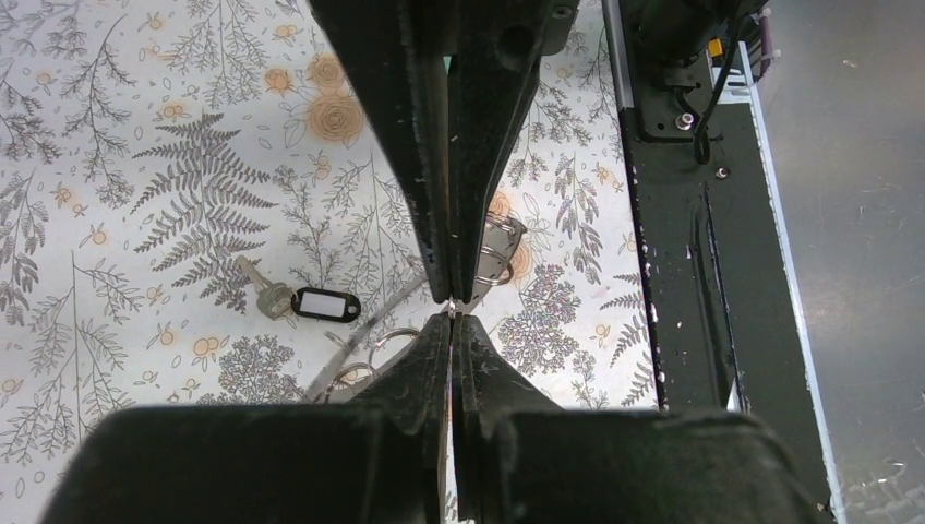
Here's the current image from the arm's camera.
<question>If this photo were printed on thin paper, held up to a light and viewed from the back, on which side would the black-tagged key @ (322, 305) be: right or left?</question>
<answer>right</answer>
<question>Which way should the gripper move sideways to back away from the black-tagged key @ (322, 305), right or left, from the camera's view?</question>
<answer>right</answer>
